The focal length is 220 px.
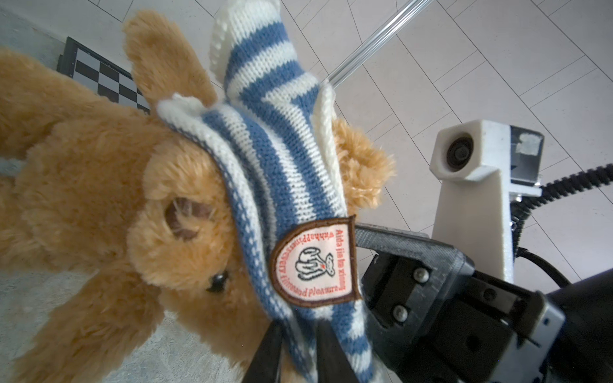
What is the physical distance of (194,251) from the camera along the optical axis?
2.87 inches

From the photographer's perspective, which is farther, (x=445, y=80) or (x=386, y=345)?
(x=445, y=80)

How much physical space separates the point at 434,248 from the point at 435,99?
0.701 metres

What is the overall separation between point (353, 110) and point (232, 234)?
77.7cm

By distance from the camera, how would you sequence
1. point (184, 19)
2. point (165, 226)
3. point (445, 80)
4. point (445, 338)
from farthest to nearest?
point (445, 80) → point (184, 19) → point (445, 338) → point (165, 226)

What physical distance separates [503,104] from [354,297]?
763mm

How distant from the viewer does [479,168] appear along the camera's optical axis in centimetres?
12.7

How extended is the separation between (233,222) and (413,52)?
835 millimetres

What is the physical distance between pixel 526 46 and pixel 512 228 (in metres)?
0.730

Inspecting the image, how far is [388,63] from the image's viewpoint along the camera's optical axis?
0.743m

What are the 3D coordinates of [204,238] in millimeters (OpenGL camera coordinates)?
(-35, -15, -73)

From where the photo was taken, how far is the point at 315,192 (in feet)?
0.259

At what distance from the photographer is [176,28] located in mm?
114

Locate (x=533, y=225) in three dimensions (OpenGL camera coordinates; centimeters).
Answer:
(56.3, -7.9, -56.2)

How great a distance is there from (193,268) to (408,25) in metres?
0.899

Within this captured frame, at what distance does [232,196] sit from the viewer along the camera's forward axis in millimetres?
73

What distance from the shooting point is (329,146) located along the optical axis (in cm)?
8.5

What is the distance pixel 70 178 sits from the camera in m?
0.094

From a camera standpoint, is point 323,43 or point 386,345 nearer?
point 386,345

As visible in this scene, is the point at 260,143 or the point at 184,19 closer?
the point at 260,143

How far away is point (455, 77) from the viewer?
2.161ft

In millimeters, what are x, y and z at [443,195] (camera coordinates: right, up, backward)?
(94, -3, -155)

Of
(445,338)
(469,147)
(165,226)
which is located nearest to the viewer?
(165,226)
